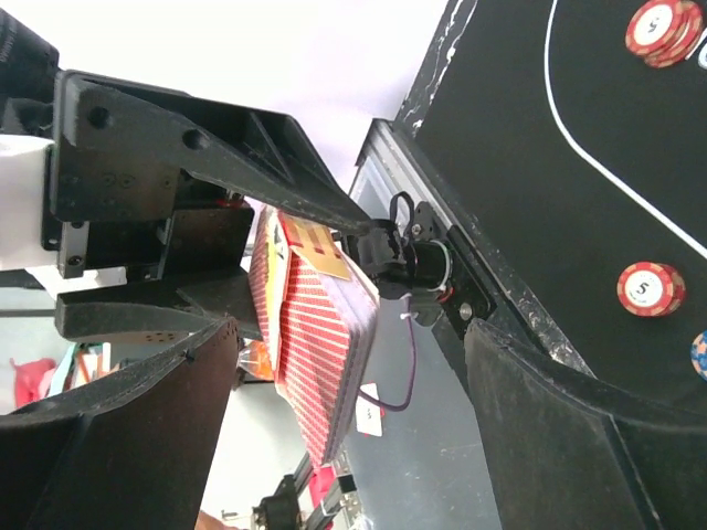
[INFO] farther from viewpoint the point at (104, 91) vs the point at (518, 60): point at (518, 60)
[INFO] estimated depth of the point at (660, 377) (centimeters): 32
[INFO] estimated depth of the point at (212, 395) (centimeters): 12
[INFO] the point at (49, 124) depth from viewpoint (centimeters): 20
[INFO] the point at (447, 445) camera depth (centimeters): 55
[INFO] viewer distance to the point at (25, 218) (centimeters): 18
